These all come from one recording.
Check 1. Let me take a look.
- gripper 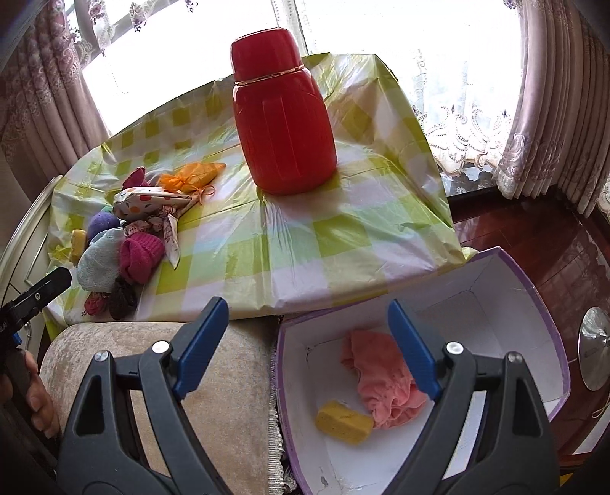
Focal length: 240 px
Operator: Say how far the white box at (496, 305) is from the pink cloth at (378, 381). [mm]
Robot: About 208 mm.
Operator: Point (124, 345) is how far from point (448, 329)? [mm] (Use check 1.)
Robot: About 412 mm.
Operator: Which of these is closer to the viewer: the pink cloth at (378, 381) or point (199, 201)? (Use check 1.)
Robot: The pink cloth at (378, 381).
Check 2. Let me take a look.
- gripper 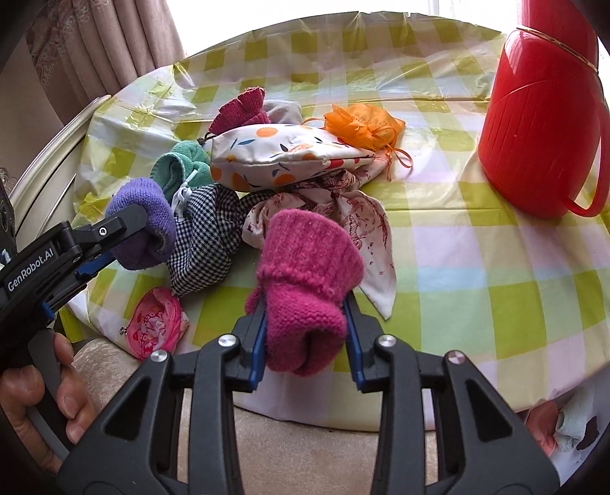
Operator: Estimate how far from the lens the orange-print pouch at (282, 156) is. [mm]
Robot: About 140 mm.
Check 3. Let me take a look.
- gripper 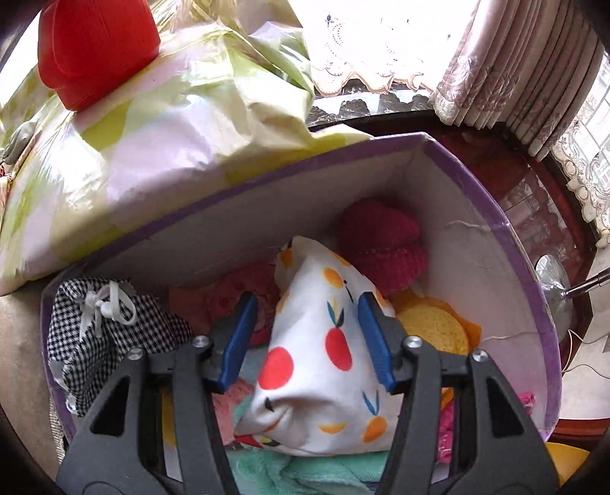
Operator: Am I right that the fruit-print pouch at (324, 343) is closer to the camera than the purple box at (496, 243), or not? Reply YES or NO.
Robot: YES.
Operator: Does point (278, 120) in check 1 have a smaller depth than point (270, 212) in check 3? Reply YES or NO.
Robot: NO.
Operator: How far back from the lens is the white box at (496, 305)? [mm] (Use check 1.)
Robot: About 254 mm.
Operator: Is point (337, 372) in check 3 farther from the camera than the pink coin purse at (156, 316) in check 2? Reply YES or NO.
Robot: NO.
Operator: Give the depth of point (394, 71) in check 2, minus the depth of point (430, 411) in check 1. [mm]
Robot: 138 mm.
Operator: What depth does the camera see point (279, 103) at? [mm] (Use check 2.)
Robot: About 288 mm.
